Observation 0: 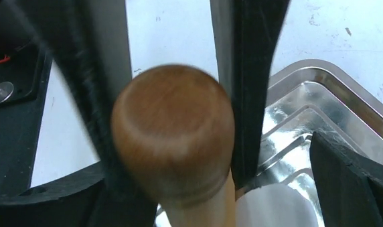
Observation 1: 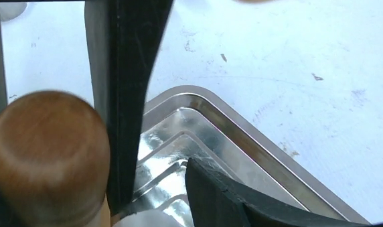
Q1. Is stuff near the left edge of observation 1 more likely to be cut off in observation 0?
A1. no

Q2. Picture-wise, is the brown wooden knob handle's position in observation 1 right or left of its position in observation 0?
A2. left

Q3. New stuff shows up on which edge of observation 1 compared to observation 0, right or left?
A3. right

